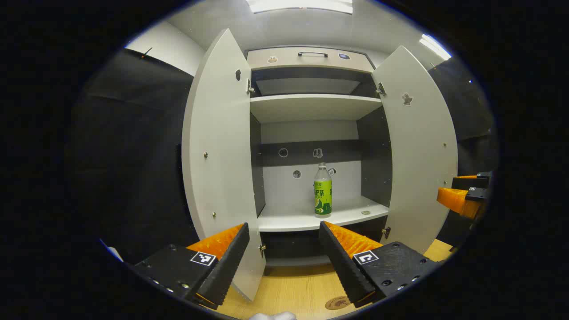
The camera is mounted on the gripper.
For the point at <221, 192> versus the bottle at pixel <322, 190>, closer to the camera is the point at <221, 192>.
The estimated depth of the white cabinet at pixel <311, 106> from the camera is 47 centimeters.
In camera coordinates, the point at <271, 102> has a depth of 41 centimeters.
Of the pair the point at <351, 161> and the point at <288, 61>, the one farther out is the point at <351, 161>.
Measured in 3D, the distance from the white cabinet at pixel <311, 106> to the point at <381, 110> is 27 centimeters.
